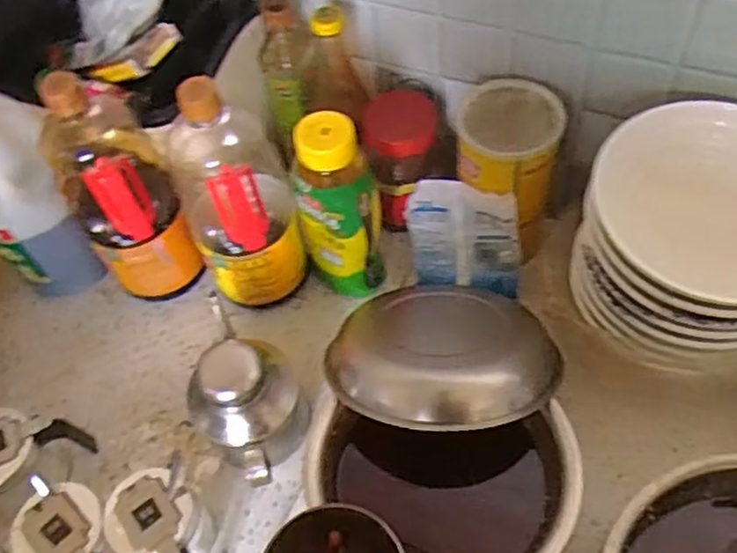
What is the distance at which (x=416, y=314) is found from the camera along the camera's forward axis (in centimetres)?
79.3

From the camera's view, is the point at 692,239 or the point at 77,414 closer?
the point at 692,239

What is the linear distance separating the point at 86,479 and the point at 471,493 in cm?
39.8

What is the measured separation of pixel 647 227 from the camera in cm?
60.8

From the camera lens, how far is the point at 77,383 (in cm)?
76.3

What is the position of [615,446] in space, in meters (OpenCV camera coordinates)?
(0.240, 0.164, 0.677)

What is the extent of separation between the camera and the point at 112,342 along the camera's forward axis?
2.595 feet

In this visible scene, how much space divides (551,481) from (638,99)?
1.206 ft

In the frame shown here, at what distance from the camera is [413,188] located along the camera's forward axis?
0.724m

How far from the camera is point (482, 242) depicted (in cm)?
73.0

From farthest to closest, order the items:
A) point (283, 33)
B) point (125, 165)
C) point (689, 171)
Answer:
point (283, 33), point (125, 165), point (689, 171)

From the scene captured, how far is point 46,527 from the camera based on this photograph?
0.603 metres

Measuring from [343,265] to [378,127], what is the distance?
0.152 metres

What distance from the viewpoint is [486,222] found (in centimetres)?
72.1

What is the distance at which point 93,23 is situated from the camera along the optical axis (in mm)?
812

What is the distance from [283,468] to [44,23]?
0.585 metres

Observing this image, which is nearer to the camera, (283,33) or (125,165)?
(125,165)

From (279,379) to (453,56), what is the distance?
1.222 feet

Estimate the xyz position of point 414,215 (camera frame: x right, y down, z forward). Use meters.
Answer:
(0.048, -0.065, 0.737)

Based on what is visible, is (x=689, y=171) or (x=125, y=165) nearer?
(x=689, y=171)

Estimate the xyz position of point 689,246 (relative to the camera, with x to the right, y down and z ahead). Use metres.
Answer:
(0.283, -0.027, 0.615)

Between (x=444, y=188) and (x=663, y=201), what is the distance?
0.211 m

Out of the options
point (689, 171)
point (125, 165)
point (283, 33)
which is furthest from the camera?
point (283, 33)
